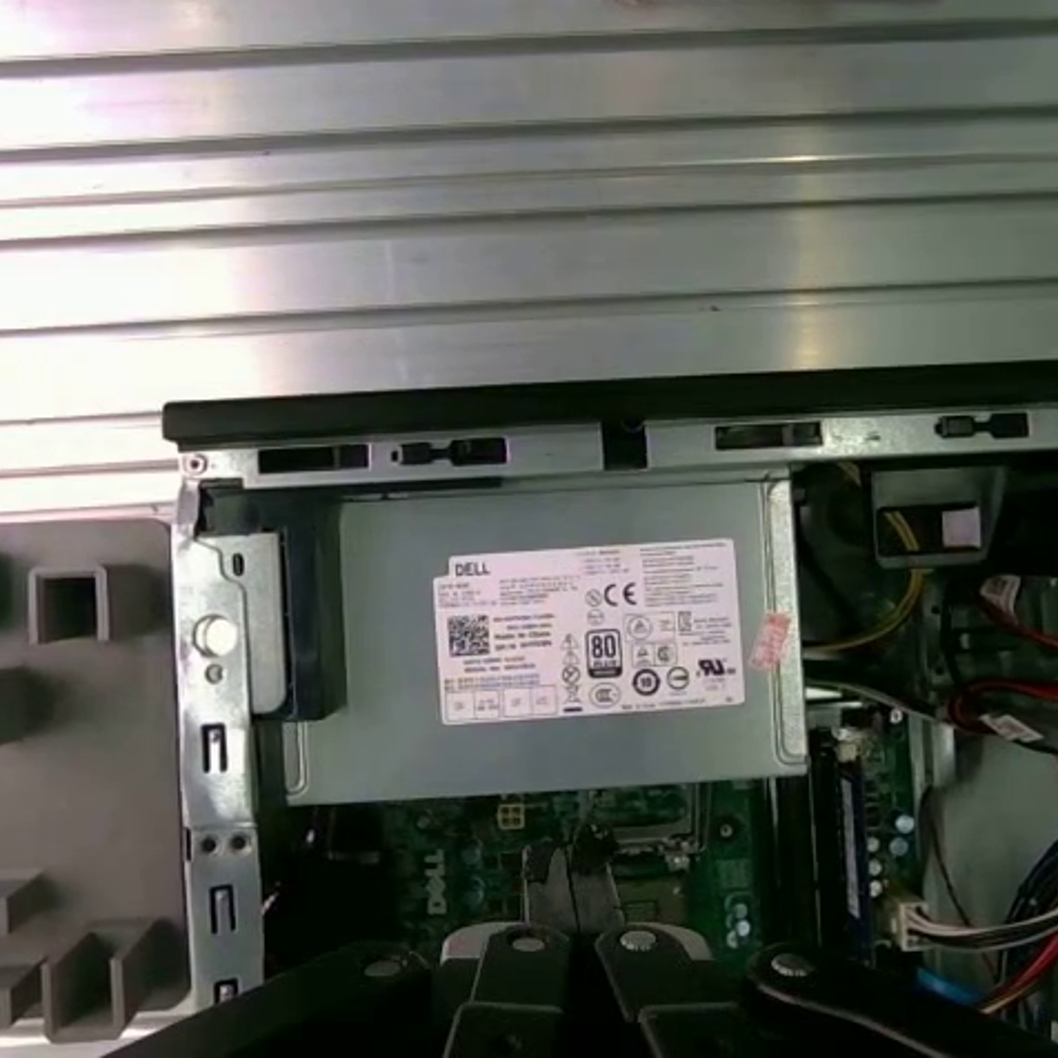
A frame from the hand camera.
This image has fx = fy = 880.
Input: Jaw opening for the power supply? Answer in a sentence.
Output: Width-wise, the power supply comes in at 7.7 cm.
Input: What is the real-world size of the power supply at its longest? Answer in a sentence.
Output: Taking its longest dimension, the power supply measures about 11.3 cm.
